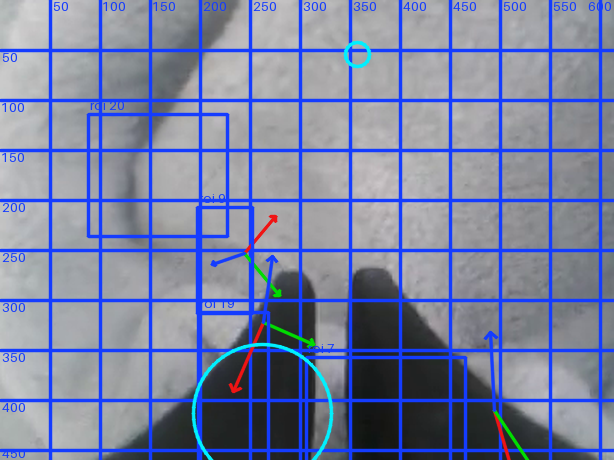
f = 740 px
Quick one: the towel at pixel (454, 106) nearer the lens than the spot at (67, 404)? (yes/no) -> yes
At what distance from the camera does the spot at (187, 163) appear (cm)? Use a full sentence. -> The spot at (187, 163) appears at a camera distance of 15.8 centimetres.
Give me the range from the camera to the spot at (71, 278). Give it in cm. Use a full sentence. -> The camera sees the spot at (71, 278) at a depth of 17.3 centimetres.
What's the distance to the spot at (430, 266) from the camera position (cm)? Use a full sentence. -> The camera sees the spot at (430, 266) at a depth of 16.3 centimetres.
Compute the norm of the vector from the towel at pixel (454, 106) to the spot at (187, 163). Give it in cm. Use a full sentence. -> A straight line from the towel at pixel (454, 106) to the spot at (187, 163) would be 5.7 centimetres long.
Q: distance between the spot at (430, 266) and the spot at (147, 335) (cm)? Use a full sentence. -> The direct distance between the spot at (430, 266) and the spot at (147, 335) works out to 7.3 centimetres.
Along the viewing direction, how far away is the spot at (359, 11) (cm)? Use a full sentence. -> From the viewpoint of this photo, the spot at (359, 11) is 12.5 centimetres away.
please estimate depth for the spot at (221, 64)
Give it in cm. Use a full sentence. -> The picture puts the spot at (221, 64) at a depth of 13.9 centimetres.
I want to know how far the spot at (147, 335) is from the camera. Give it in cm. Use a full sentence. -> Looking through the camera, the spot at (147, 335) is about 18.7 centimetres away.
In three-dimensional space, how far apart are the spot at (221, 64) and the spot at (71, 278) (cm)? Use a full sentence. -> Measured point to point, the spot at (221, 64) and the spot at (71, 278) are 6.5 centimetres apart.
